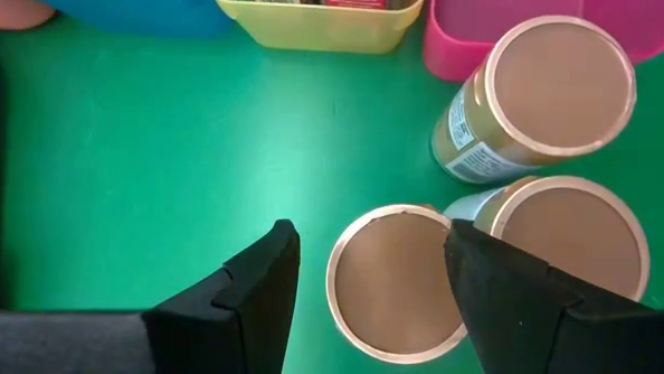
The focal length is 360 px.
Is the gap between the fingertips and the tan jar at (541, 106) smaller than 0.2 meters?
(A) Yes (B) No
A
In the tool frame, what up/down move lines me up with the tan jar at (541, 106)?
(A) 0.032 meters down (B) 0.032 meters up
B
